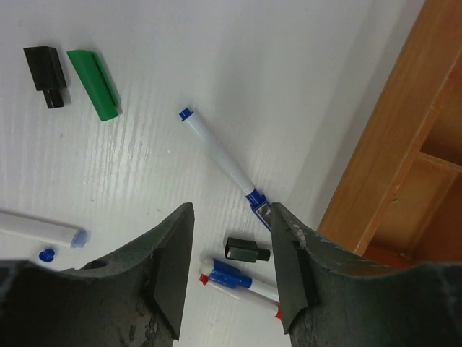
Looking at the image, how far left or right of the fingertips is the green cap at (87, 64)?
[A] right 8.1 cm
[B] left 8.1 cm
[B]
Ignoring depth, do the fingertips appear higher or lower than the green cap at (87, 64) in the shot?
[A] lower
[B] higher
[A]
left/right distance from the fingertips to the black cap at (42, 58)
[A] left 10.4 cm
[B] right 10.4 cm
[A]
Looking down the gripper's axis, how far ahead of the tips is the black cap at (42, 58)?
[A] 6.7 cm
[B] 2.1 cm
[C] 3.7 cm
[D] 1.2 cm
[A]
